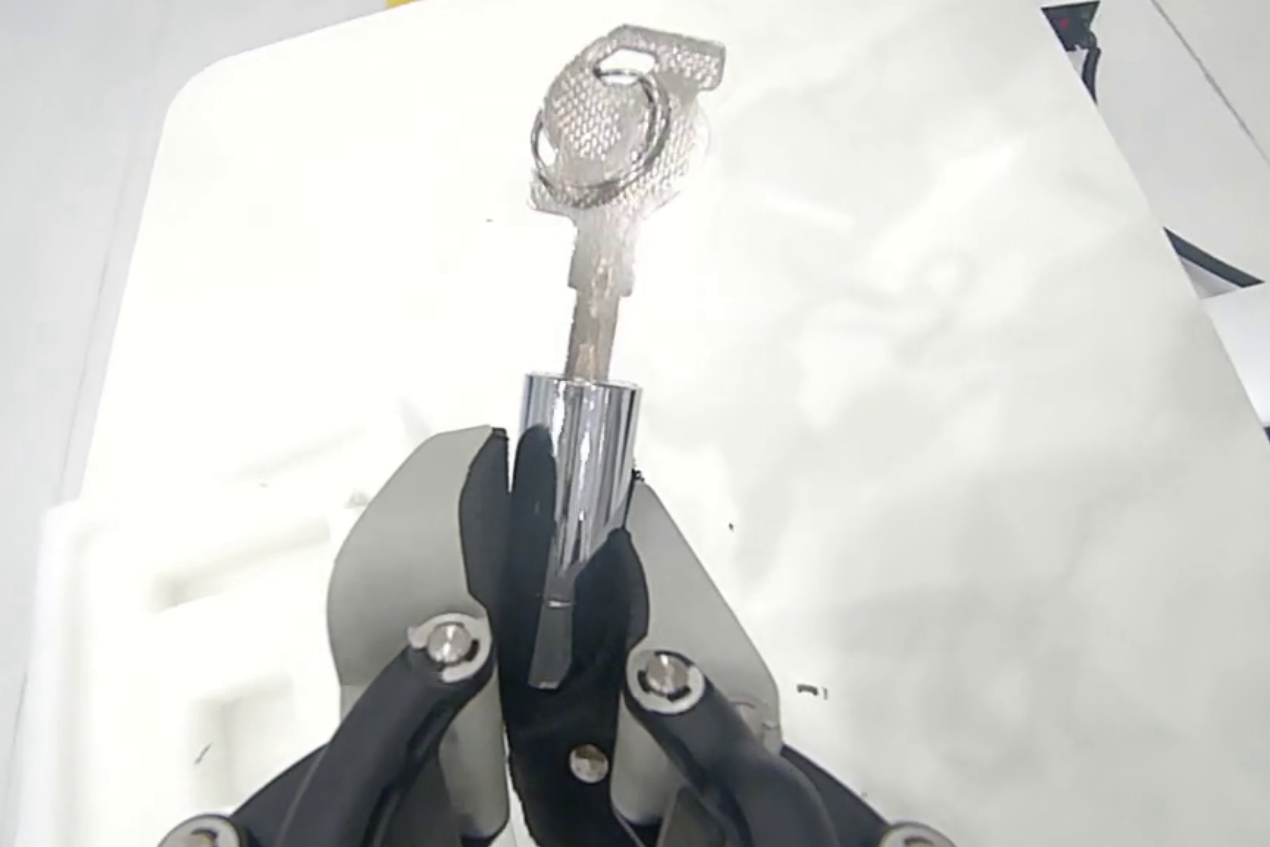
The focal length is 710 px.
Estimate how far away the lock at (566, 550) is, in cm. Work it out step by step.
Actual size ≈ 4.8 cm
Edge pixels: (554, 686), (582, 379)
Apparent size = sqrt((582 - 554)^2 + (686 - 379)^2) = 308 px
Depth = focal length * actual size / apparent size = 710 * 4.8 / 308 = 11.1 cm
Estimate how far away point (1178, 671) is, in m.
0.26
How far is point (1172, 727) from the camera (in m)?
0.26
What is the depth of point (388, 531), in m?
0.10
